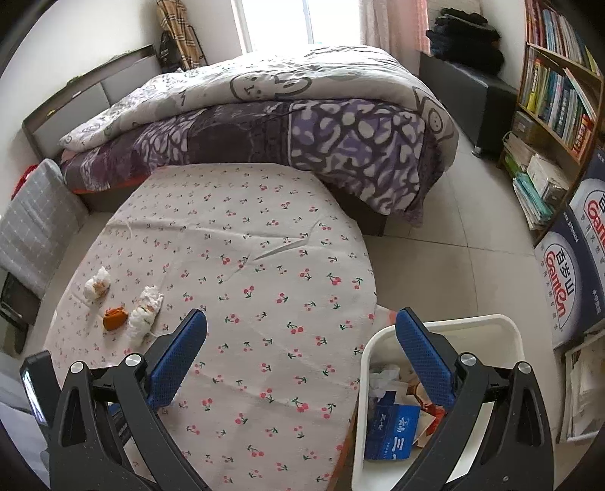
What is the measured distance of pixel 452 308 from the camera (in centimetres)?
47.6

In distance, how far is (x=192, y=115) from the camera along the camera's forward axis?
50.7 centimetres

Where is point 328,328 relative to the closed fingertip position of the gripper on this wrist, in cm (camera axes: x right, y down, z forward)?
(2.7, 5.2, 11.3)

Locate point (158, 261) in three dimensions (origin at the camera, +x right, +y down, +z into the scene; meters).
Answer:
(-0.237, 0.023, 0.331)

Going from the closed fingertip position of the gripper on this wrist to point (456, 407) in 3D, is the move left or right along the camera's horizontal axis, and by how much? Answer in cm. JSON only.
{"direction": "right", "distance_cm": 4.3}

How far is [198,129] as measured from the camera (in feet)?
1.533

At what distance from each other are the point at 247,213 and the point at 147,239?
0.665 ft

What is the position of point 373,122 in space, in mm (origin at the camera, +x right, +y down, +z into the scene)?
(131, -233, 375)

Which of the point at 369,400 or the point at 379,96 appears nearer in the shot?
the point at 369,400

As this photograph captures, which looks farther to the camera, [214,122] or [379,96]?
[214,122]

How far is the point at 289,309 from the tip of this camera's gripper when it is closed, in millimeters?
138

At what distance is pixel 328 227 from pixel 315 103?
10.80 inches

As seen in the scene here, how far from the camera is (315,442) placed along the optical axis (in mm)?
170

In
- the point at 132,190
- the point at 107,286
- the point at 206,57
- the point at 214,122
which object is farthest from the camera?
the point at 206,57

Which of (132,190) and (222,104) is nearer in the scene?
(222,104)

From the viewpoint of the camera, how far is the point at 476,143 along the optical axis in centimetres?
77.8

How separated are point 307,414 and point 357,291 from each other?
0.151 metres

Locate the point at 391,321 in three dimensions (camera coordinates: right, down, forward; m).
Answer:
(0.113, 0.095, 0.273)

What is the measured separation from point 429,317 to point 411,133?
1.336 ft

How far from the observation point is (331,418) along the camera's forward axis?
0.184 m

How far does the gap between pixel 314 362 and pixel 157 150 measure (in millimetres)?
648

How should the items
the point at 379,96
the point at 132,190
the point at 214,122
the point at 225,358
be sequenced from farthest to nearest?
the point at 132,190, the point at 214,122, the point at 379,96, the point at 225,358

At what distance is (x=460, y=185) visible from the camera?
726 mm

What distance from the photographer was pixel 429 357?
0.240 ft

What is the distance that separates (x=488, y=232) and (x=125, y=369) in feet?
2.819

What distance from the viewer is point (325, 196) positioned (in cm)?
39.0

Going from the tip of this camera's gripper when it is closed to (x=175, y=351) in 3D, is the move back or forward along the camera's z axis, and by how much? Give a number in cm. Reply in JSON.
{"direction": "back", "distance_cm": 5.4}
